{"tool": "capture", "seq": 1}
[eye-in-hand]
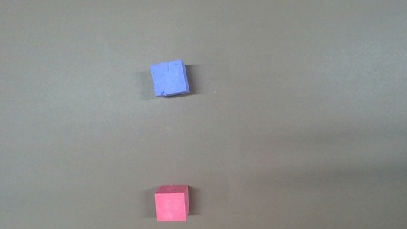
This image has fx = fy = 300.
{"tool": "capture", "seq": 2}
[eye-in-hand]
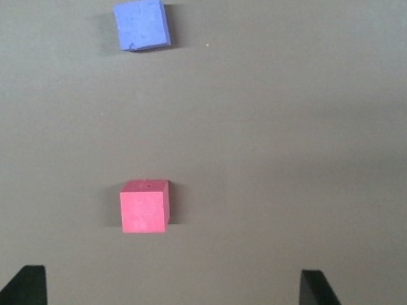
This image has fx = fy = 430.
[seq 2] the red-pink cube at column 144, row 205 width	6.9 cm
